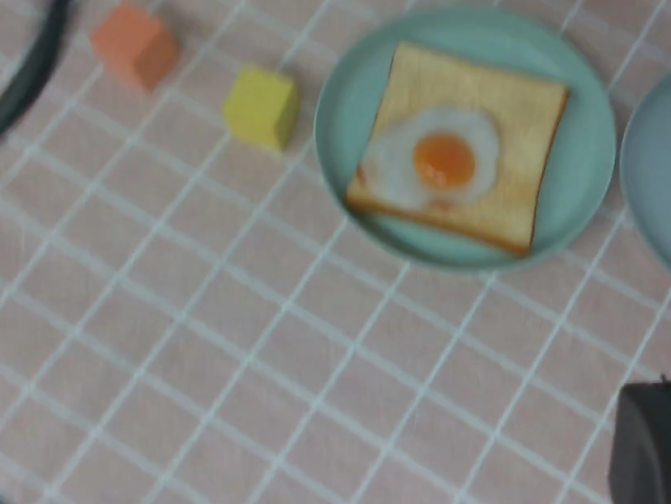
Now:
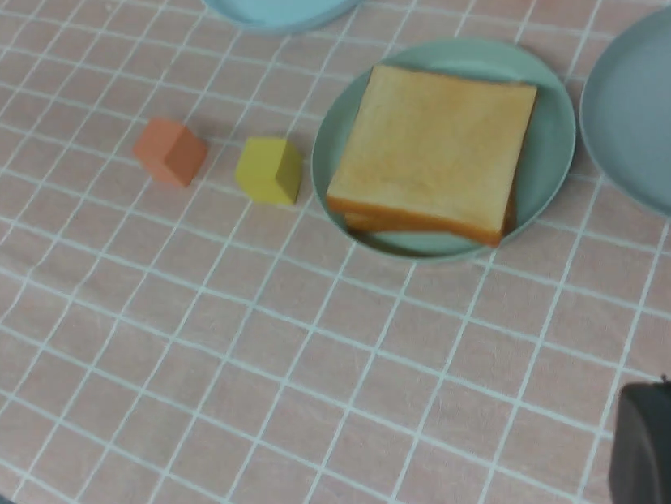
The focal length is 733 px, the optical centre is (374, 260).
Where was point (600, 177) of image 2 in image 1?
[621, 214]
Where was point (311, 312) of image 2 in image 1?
[288, 285]
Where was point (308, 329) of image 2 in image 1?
[281, 305]
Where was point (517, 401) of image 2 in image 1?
[495, 433]
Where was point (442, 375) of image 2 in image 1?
[423, 389]
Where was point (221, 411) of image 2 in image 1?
[170, 376]
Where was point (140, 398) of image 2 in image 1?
[71, 340]
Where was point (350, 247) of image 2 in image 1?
[341, 221]
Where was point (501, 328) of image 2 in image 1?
[491, 353]
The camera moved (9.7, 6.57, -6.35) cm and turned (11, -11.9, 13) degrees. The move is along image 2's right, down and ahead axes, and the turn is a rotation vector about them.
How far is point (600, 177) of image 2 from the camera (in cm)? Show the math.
In image 1: (621, 214)
Lens distortion: small
Without the rotation = (621, 214) rotated by (-11, 11.9, -13) degrees = (802, 279)
Disparity in x = 802 - 600 = 202 px
Pixels from centre = 802 - 374 = 428 px
Depth = (focal length · move right - pixels from centre · move ahead) / disparity = (733 · 9.7 - 428 · (-6.35)) / 202 = (7110.1 - (-2717.8)) / 202 = 9827.9 / 202 = 48.7 cm
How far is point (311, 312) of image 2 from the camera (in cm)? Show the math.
In image 1: (288, 285)
Lens distortion: small
Without the rotation = (288, 285) rotated by (-11, 11.9, -13) degrees = (464, 430)
Disparity in x = 464 - 311 = 153 px
Pixels from centre = 464 - 374 = 90 px
Depth = (focal length · move right - pixels from centre · move ahead) / disparity = (733 · 9.7 - 90 · (-6.35)) / 153 = (7110.1 - (-571.5)) / 153 = 7681.6 / 153 = 50.2 cm
